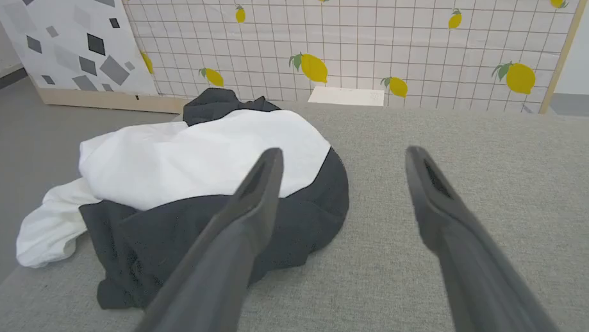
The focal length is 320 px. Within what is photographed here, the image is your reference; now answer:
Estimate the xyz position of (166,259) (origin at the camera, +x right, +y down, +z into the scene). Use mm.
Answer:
(-79, 57, 212)

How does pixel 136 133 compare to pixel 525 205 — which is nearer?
pixel 525 205

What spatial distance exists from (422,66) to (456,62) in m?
0.092

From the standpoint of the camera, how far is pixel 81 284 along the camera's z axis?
0.907 ft

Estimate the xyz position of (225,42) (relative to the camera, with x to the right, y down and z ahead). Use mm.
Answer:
(-211, -381, 965)

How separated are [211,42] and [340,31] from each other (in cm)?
40.2

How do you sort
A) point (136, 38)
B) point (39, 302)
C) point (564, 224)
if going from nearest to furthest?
point (564, 224), point (39, 302), point (136, 38)

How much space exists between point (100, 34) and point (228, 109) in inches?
38.35

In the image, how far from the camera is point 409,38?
2.649ft

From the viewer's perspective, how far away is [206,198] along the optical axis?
0.221m

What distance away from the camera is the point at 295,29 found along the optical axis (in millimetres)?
881

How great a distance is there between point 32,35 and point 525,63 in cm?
159.3

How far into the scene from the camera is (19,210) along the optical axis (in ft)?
3.061

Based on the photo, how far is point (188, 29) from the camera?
3.189 ft

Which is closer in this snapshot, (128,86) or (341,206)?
(341,206)

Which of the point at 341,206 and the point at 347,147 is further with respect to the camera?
the point at 347,147

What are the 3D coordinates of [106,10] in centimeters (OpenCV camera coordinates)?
(-58.4, -48.3, 99.3)

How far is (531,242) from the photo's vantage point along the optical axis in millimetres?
233

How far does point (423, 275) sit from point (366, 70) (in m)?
0.774

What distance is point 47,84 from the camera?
50.52 inches

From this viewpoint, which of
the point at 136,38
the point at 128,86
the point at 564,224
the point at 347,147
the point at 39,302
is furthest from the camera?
the point at 128,86

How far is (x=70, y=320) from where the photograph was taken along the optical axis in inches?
9.98

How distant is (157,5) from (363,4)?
61.4cm
